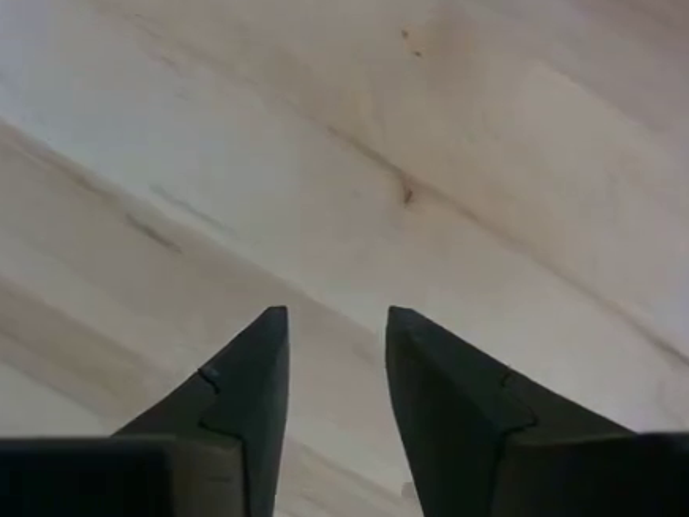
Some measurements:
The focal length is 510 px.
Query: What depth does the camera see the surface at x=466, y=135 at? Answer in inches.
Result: It's about 5.7 in away.
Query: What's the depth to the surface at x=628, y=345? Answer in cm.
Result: Looks like 16.1 cm.
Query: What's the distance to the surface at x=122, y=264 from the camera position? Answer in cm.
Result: Somewhere near 15.1 cm.
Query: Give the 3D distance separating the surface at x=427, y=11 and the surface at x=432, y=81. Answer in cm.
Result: 1.8 cm
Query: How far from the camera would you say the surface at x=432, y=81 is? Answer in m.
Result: Somewhere near 0.143 m.
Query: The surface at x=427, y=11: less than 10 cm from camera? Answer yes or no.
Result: no
